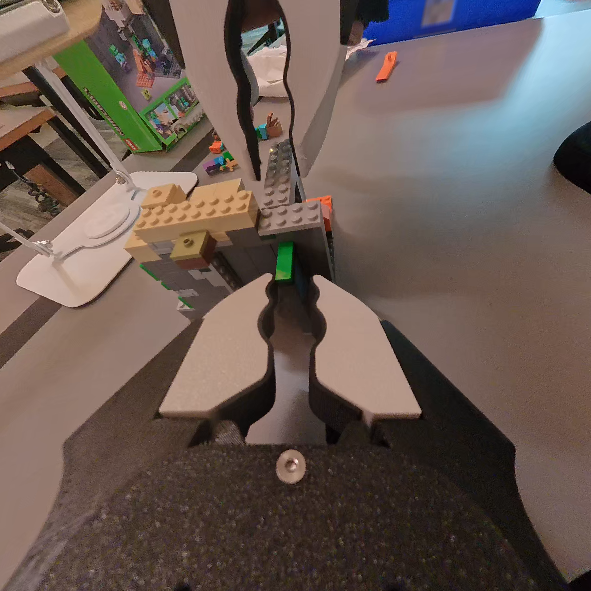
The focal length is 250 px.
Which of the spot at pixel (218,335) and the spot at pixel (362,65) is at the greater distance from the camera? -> The spot at pixel (362,65).
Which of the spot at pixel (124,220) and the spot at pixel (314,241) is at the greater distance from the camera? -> The spot at pixel (124,220).
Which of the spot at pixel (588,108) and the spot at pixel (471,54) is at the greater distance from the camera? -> The spot at pixel (471,54).
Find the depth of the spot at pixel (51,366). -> Around 223 millimetres.
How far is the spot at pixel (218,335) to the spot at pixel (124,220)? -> Around 316 millimetres.
